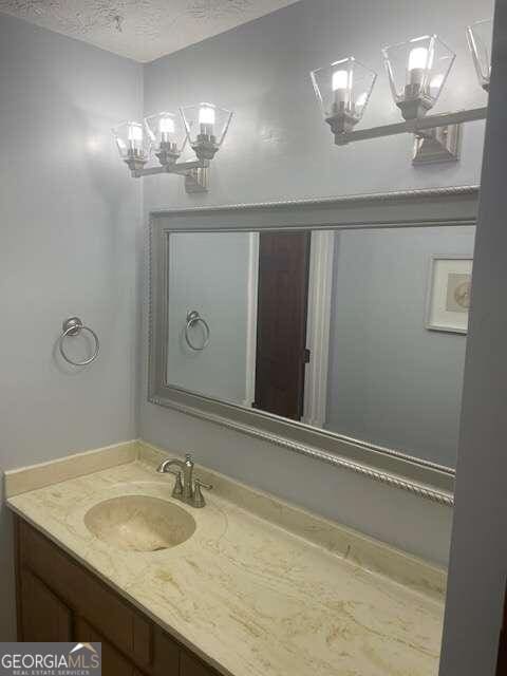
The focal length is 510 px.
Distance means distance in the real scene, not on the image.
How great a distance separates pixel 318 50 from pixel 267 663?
60.6 inches

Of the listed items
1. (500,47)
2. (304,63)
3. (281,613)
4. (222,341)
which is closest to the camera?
(500,47)

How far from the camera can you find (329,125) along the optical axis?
1.37 m

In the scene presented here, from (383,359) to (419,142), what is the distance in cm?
55

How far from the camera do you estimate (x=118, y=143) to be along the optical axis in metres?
1.78

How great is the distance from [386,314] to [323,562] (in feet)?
2.37

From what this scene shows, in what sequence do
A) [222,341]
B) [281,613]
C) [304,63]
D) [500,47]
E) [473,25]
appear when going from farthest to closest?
1. [222,341]
2. [304,63]
3. [281,613]
4. [473,25]
5. [500,47]

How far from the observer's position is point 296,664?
107cm

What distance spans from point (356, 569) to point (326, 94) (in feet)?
4.11

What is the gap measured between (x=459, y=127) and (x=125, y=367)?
57.3 inches

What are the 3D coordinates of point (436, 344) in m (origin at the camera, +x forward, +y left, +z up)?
(1.27, -0.46, -0.02)

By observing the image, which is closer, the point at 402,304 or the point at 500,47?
the point at 500,47

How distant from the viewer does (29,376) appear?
176cm

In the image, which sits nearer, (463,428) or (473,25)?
(463,428)

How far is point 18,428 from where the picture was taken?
176 cm

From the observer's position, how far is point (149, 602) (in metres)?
1.24

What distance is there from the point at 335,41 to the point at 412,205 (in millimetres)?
522

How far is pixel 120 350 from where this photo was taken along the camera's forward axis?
202 cm

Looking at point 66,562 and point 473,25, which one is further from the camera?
point 66,562

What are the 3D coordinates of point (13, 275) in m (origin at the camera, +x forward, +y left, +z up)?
(1.68, 0.80, 0.21)

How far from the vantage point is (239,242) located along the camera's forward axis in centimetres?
169

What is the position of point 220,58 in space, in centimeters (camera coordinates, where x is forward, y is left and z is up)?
(168, 11, 93)

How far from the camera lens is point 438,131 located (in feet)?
3.89
